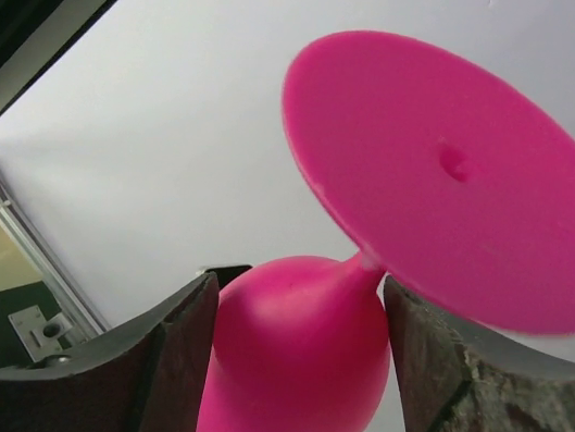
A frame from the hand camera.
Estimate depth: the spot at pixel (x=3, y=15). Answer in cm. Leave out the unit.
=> 200.0
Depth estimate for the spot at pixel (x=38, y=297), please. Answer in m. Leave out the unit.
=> 0.813
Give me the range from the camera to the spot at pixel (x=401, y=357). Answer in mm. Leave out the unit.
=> 122
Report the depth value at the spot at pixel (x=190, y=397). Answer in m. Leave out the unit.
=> 0.112
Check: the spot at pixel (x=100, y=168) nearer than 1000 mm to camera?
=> Yes.
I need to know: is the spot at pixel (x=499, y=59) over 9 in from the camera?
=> Yes.
